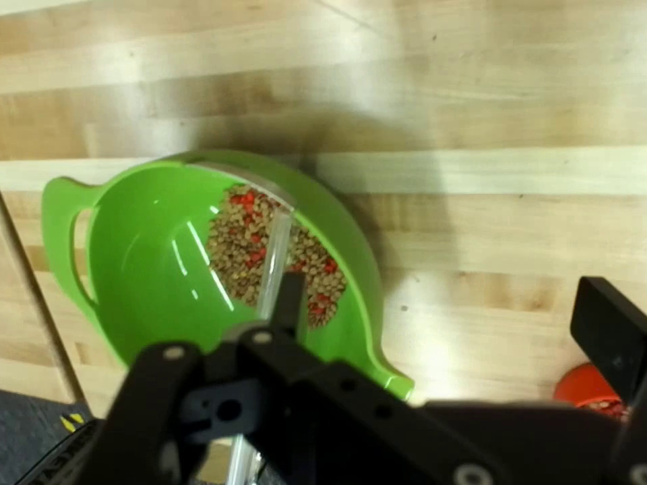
red cup (x, y): [580, 381]
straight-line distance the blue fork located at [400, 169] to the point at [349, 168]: not found
the lime green bowl located at [141, 283] distance to camera: 34.0cm
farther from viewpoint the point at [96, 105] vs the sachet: not in the image
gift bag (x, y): no gift bag in view
tabletop pixel: [493, 236]
